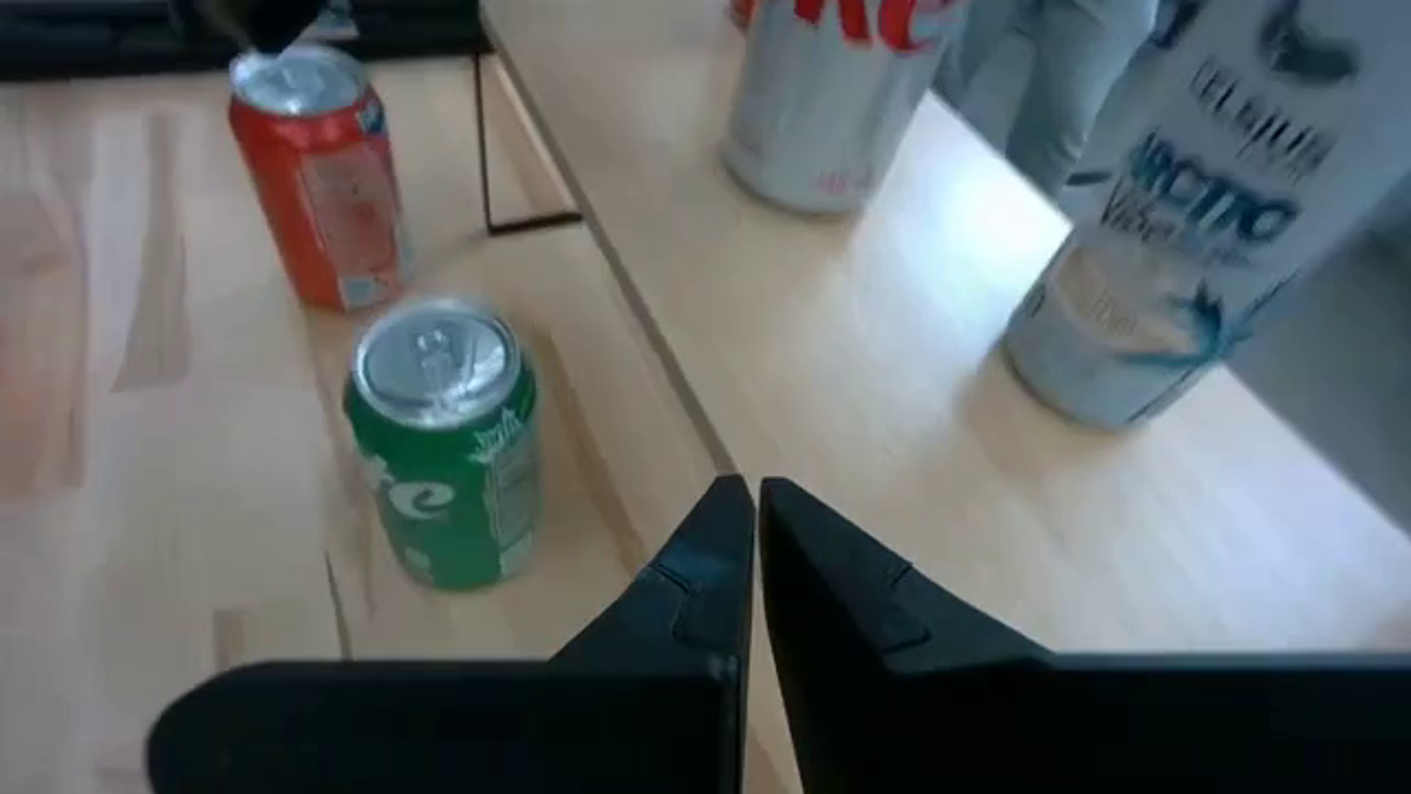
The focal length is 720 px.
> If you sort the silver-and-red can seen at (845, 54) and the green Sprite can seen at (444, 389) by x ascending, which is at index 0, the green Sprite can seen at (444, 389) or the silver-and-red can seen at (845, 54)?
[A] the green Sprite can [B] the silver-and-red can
A
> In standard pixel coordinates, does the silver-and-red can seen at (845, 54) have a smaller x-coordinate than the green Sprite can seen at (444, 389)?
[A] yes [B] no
B
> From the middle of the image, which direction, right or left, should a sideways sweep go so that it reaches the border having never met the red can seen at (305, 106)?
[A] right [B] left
A
